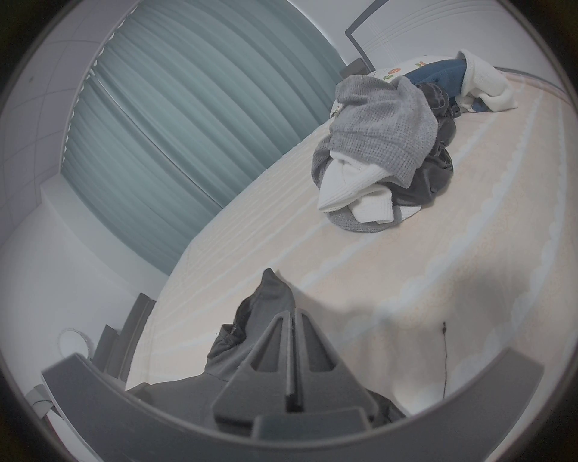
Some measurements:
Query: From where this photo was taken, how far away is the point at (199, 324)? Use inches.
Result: The camera is 11.2in from the point at (199, 324).
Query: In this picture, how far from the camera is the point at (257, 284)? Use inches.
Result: Approximately 9.6in.
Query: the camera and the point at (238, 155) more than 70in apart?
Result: No
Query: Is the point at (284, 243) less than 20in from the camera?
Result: Yes
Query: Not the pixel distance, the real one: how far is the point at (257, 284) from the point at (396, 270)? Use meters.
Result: Just about 0.199m.
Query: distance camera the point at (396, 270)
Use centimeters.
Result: The depth is 12.3cm.
